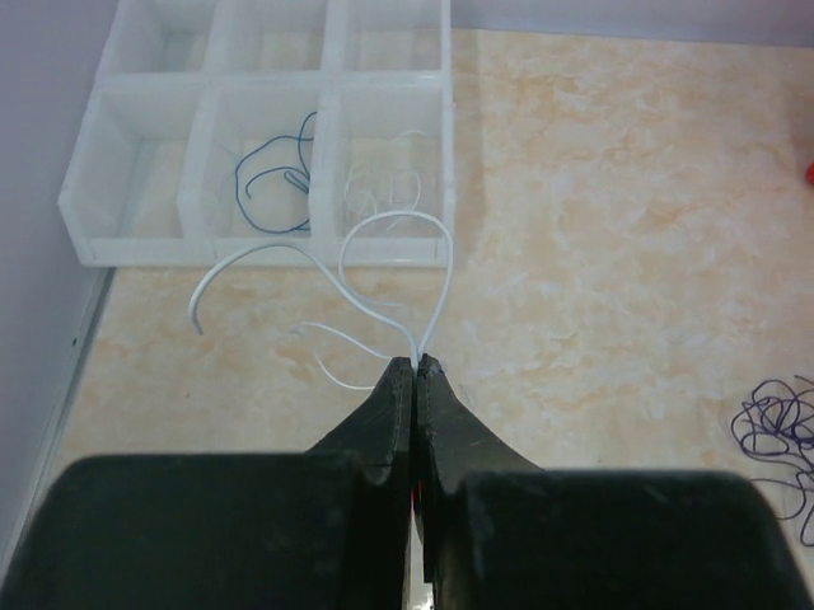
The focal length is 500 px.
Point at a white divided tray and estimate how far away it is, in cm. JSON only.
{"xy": [205, 79], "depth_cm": 49.3}
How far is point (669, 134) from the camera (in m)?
0.55
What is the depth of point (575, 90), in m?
0.58
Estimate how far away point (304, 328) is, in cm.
48.4
